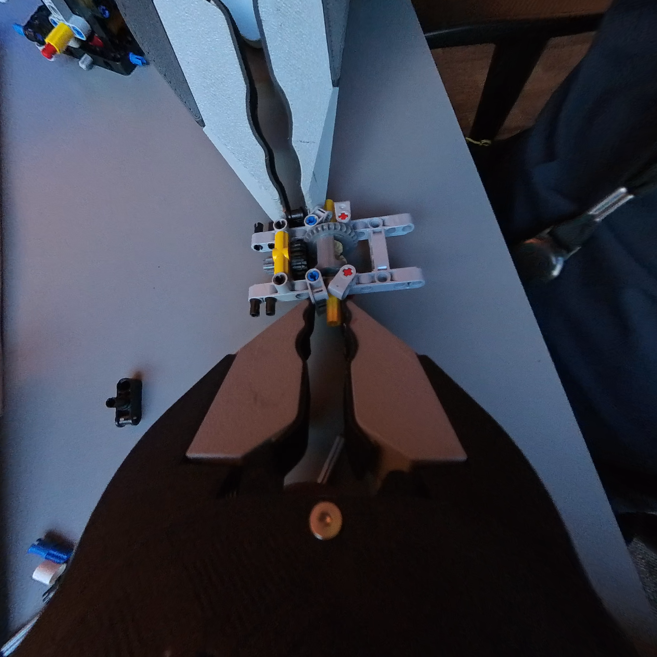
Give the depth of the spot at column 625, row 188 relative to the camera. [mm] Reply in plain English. The camera is separated from the spot at column 625, row 188 by 142mm.
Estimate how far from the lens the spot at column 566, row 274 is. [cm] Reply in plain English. The spot at column 566, row 274 has a depth from the camera of 16.7cm.
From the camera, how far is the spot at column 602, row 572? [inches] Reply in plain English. Along the camera's viewing axis, the spot at column 602, row 572 is 5.0in out.
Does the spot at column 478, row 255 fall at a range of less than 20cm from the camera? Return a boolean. true
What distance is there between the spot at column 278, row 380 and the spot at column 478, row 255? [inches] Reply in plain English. A straight line from the spot at column 278, row 380 to the spot at column 478, row 255 would be 5.7in long.
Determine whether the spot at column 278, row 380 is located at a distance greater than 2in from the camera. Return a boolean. true
